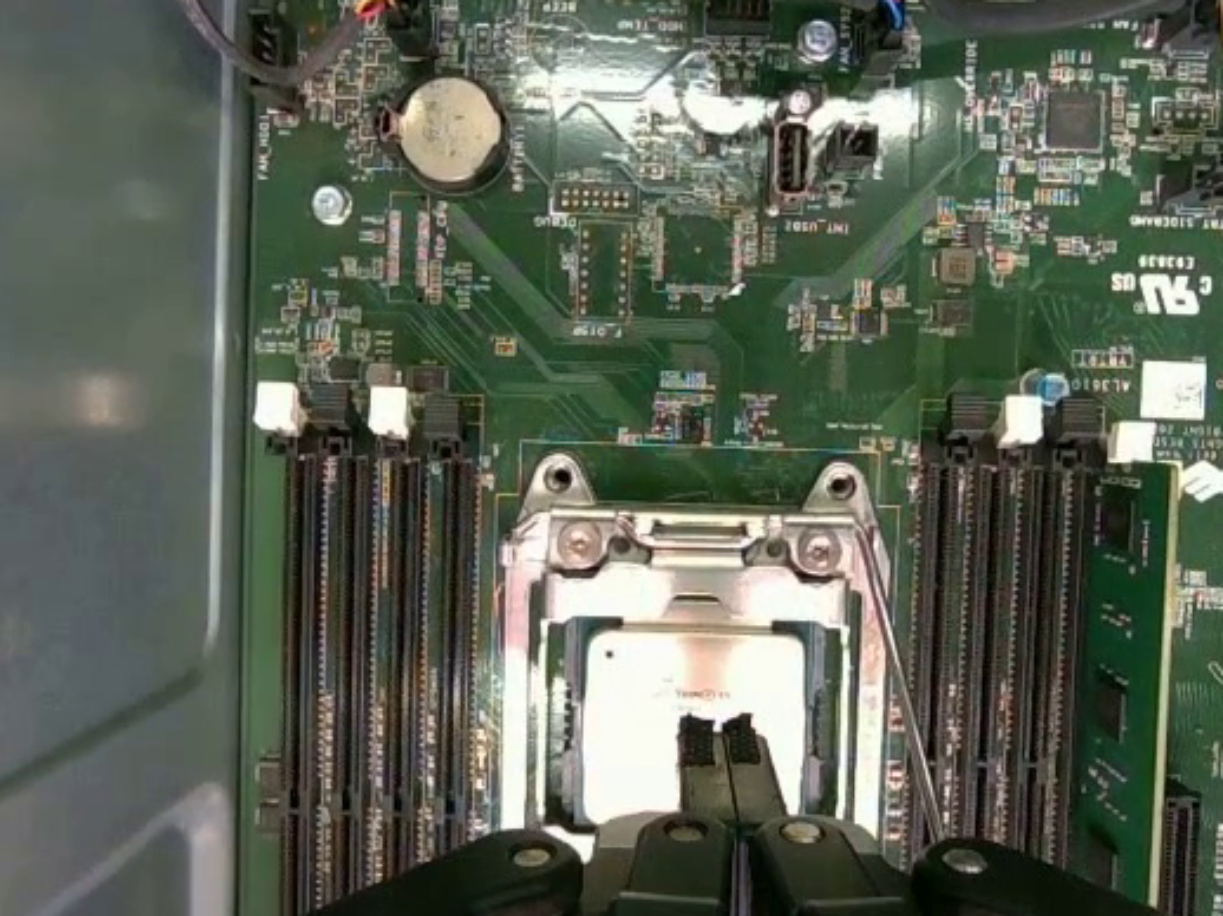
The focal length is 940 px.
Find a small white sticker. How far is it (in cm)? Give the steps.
Pixel: (1172, 381)
Opposite edges: (1141, 390), (1205, 390)
Apparent span = 1205 − 1141 = 64 px
Real span ≈ 1.3 cm
Distance = focal length × real span ÷ apparent span = 940 × 1.3 ÷ 64 = 19.1 cm
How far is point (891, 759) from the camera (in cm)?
19.1
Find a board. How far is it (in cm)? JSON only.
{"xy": [619, 308], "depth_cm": 18.8}
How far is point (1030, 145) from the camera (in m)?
0.19
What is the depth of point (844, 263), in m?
0.19
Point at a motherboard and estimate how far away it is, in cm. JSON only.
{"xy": [709, 334], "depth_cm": 18.8}
